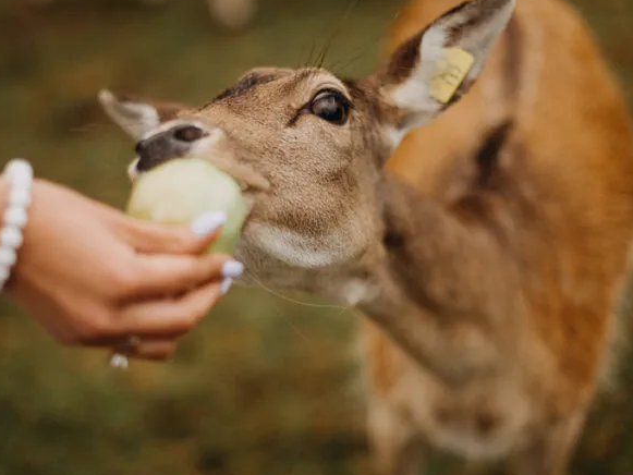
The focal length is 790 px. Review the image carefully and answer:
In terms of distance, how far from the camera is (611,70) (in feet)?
15.5

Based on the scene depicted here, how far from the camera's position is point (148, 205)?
50.9 inches

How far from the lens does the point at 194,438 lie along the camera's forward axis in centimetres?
336

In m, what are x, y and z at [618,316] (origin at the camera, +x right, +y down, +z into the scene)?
(1.15, 0.30, 3.01)

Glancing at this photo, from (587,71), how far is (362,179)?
175 cm

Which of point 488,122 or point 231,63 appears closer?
point 488,122

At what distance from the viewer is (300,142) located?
1525 mm

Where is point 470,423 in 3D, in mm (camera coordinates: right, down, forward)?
(420, 509, 2150)

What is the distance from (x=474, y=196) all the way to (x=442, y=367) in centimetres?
53

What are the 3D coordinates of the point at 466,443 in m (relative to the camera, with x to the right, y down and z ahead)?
(0.43, 0.59, 2.22)

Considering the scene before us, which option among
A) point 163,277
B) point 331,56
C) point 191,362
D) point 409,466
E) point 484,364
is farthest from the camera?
point 331,56

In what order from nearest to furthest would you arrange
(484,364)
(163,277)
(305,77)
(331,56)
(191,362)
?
(163,277) < (305,77) < (484,364) < (191,362) < (331,56)

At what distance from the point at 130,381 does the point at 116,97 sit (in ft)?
6.96

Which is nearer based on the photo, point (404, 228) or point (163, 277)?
point (163, 277)

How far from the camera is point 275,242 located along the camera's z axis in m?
1.46

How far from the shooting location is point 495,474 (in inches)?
118

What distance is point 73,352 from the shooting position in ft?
12.6

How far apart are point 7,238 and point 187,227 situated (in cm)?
40

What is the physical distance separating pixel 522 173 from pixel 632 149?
0.87 meters

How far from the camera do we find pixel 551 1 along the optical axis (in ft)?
10.5

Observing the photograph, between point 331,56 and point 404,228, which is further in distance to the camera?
point 331,56

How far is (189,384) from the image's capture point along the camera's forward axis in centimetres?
361

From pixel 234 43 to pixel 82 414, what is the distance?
3156mm
